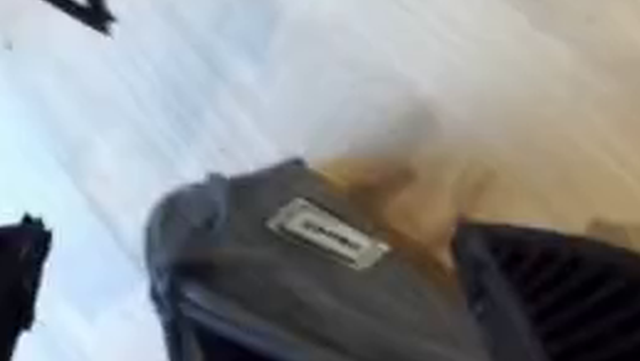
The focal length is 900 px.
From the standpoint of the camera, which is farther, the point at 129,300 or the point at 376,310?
the point at 129,300

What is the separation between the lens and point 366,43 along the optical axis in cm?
34.6

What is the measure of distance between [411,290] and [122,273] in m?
0.151

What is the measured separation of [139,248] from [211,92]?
7.5 centimetres

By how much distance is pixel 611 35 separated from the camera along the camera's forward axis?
0.309 m

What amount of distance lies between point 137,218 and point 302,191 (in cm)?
9.4

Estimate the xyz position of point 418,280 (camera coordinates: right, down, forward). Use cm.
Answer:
(3.2, 3.3, 30.0)

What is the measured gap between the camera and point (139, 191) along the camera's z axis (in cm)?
38.9

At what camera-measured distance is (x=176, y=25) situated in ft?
1.264

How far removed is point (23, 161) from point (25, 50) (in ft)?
0.176

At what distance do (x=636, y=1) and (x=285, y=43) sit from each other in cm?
13.0

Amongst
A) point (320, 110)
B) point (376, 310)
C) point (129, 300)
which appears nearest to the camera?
point (376, 310)

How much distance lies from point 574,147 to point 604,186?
0.053 feet

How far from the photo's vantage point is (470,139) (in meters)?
0.327

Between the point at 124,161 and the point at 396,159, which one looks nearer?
the point at 396,159

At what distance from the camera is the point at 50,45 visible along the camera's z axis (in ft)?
1.366

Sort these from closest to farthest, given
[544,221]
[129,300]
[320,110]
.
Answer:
[544,221] < [320,110] < [129,300]

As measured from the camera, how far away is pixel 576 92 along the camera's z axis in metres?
0.312

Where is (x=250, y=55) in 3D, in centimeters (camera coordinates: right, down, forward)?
(-2.9, -5.1, 36.8)

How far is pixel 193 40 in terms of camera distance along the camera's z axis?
381 millimetres

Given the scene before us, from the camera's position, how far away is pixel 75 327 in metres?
0.399

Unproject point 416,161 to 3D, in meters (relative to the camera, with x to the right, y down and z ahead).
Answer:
(0.035, -0.007, 0.335)

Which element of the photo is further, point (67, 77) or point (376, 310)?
point (67, 77)
